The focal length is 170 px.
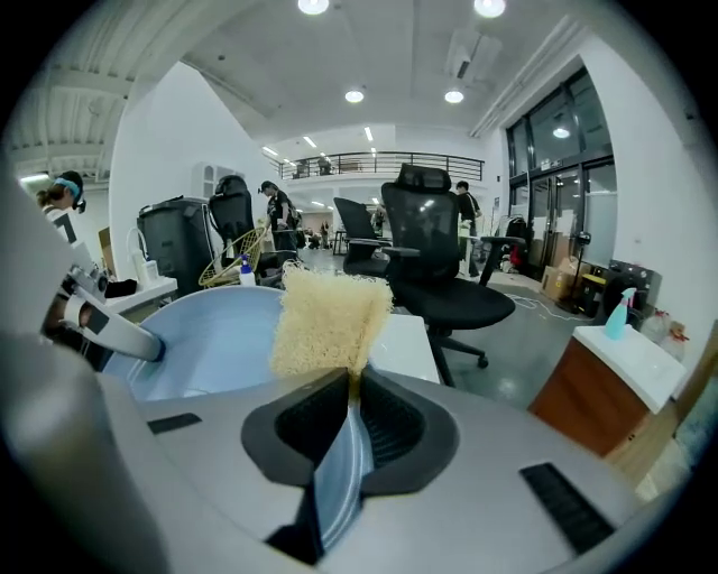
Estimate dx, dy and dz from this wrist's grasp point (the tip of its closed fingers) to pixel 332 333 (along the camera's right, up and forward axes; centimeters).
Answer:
(-1.0, 2.0, 0.3)

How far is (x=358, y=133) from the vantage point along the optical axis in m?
4.560

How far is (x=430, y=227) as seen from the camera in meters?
0.912

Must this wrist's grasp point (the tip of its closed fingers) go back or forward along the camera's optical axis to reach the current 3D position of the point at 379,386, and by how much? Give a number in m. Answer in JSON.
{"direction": "back", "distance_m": 0.025}

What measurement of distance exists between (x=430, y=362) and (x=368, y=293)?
263 millimetres

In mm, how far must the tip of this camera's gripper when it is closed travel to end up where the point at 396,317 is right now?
352

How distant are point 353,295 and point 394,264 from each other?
0.605 metres

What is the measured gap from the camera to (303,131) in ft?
15.031

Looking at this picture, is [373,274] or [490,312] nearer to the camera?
[490,312]

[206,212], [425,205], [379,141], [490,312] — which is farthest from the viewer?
[379,141]

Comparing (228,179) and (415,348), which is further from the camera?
(228,179)

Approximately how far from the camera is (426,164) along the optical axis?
179.83 inches

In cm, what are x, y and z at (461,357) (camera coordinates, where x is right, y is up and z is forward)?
(61.9, -43.6, 87.5)

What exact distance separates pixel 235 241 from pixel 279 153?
648.6 cm

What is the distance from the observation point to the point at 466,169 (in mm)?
4263

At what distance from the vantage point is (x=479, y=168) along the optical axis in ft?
13.519

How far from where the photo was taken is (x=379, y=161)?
4.911 meters

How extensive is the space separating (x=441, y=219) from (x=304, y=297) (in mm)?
1047

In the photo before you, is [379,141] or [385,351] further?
[379,141]

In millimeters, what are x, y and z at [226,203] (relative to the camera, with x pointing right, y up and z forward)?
(-1027, 632, 1040)

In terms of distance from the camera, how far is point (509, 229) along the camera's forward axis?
3.145 metres

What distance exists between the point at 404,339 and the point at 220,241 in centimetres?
183.4

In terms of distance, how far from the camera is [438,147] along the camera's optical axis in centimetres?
423.0

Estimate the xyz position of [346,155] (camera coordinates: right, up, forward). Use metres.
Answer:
(-0.418, 4.454, 4.971)

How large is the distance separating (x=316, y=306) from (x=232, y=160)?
380.4 cm

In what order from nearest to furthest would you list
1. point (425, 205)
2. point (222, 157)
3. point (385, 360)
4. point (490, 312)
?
point (385, 360), point (490, 312), point (425, 205), point (222, 157)

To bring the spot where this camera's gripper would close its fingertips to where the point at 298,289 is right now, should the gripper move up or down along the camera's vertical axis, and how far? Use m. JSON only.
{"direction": "up", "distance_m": 0.049}
